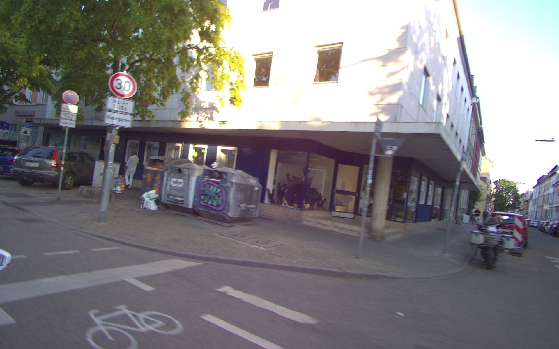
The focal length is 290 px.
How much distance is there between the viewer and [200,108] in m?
14.0

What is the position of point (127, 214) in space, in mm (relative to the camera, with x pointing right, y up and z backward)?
(-4445, -896, -8335)

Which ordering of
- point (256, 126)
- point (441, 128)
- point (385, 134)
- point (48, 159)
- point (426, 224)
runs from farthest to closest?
1. point (426, 224)
2. point (48, 159)
3. point (256, 126)
4. point (385, 134)
5. point (441, 128)

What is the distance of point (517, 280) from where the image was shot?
741 cm

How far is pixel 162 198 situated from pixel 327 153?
256 inches

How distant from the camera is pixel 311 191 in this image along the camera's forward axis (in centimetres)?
1301

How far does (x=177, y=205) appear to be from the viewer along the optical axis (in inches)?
361

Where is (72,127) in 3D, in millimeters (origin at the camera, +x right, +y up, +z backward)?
(-6789, 1706, -9340)

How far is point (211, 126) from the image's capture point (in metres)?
11.4

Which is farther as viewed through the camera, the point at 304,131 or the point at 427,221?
the point at 427,221

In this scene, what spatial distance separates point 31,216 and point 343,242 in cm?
834

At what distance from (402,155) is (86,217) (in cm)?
1079

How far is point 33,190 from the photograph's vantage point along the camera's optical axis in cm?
1105

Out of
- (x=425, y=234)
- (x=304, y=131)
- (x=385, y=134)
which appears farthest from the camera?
(x=425, y=234)

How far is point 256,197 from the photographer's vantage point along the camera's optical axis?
9061 mm

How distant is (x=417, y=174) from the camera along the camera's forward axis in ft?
43.8

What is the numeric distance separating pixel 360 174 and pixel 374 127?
471cm

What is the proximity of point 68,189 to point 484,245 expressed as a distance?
15361 millimetres

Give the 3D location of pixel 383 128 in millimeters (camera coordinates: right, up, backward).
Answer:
(2896, 1448, -8074)

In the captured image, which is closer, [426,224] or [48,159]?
[48,159]

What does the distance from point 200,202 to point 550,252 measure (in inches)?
705

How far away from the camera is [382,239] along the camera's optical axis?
9461 mm

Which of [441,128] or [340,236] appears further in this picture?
[340,236]
